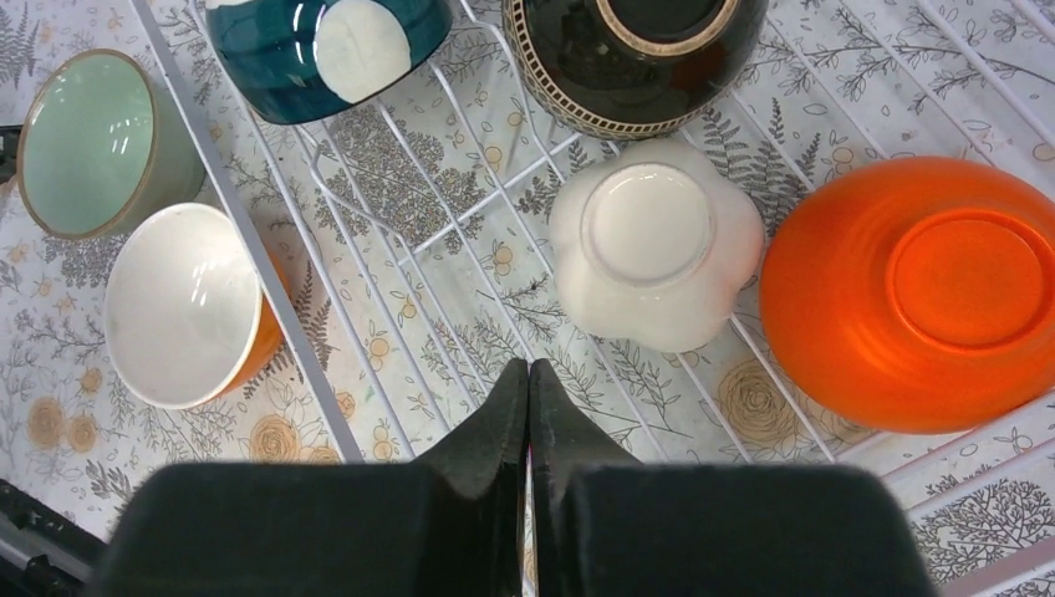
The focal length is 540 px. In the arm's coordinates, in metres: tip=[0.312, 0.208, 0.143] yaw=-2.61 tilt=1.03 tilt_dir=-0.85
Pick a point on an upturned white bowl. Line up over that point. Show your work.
Upturned white bowl: pixel (656, 243)
Spot straight below the gripper: (615, 370)
Offset right in the image ≈ 0.029 m
Offset up in the image ≈ 0.050 m
Image right, in the arm's axes = (cos(yaw), sin(yaw)) = (cos(-2.61), sin(-2.61)) = (-0.862, -0.507)
Image up, in the arm's axes = (-sin(yaw), cos(yaw)) = (0.507, -0.862)
Move = offset right × image right + offset up × image up = 0.029 × (-0.862, -0.507) + 0.050 × (0.507, -0.862) = (0.000, -0.058) m
New position = tip + move = (0.312, 0.208) + (0.000, -0.058) = (0.312, 0.150) m
Length of the move = √(0.000² + (-0.058)²) = 0.058 m
Lined up before moving (within 0.02 m)? 0.058 ≥ 0.02, so no
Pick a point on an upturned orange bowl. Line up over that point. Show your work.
Upturned orange bowl: pixel (921, 292)
Spot straight below the gripper: (615, 370)
Offset right in the image ≈ 0.114 m
Offset up in the image ≈ 0.024 m
Image right, in the arm's axes = (cos(yaw), sin(yaw)) = (cos(-2.61), sin(-2.61)) = (-0.862, -0.507)
Image up, in the arm's axes = (-sin(yaw), cos(yaw)) = (0.507, -0.862)
Move = offset right × image right + offset up × image up = 0.114 × (-0.862, -0.507) + 0.024 × (0.507, -0.862) = (-0.086, -0.078) m
New position = tip + move = (0.312, 0.208) + (-0.086, -0.078) = (0.226, 0.130) m
Length of the move = √((-0.086)² + (-0.078)²) = 0.116 m
Lined up before moving (within 0.02 m)? 0.116 ≥ 0.02, so no
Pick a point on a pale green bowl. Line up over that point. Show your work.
Pale green bowl: pixel (87, 143)
Spot straight below the gripper: (615, 370)
Offset right in the image ≈ -0.342 m
Offset up in the image ≈ 0.154 m
Image right, in the arm's axes = (cos(yaw), sin(yaw)) = (cos(-2.61), sin(-2.61)) = (-0.862, -0.507)
Image up, in the arm's axes = (-sin(yaw), cos(yaw)) = (0.507, -0.862)
Move = offset right × image right + offset up × image up = -0.342 × (-0.862, -0.507) + 0.154 × (0.507, -0.862) = (0.373, 0.041) m
New position = tip + move = (0.312, 0.208) + (0.373, 0.041) = (0.685, 0.249) m
Length of the move = √(0.373² + 0.041²) = 0.375 m
Lined up before moving (within 0.02 m)? 0.375 ≥ 0.02, so no
